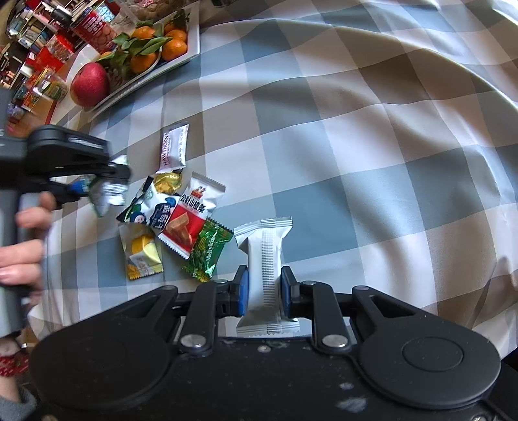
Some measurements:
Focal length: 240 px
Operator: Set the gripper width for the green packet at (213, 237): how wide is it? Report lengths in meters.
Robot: ~0.025 metres.
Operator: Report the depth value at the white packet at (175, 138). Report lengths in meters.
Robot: ~0.252 metres.
